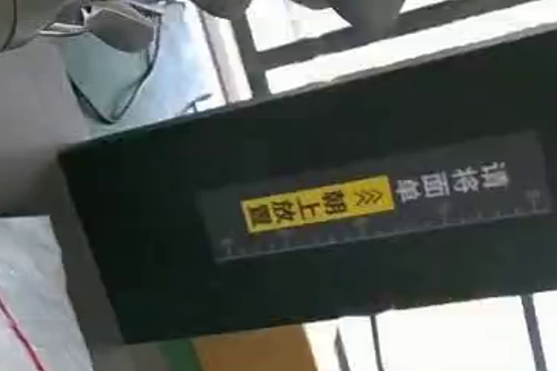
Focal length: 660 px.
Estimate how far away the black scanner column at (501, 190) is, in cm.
38.9
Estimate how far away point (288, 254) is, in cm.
43.2
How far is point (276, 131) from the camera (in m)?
0.410
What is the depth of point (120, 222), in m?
0.467
